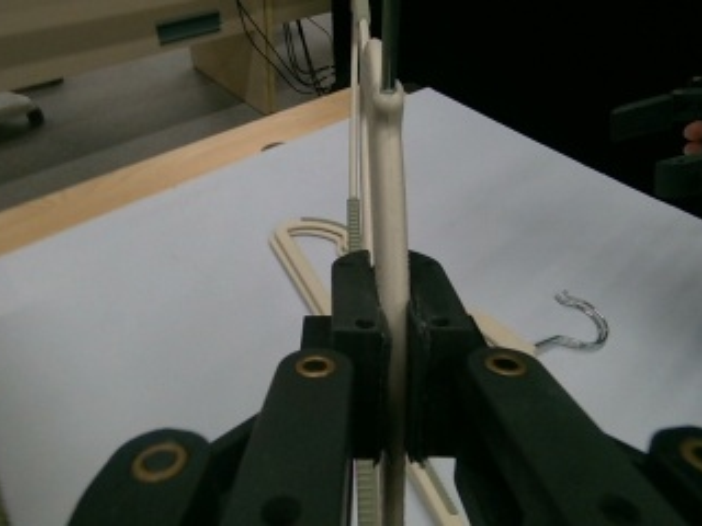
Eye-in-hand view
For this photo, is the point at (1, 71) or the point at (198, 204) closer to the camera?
The point at (198, 204)
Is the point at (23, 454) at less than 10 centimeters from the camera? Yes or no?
No
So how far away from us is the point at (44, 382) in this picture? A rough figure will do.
32 centimeters
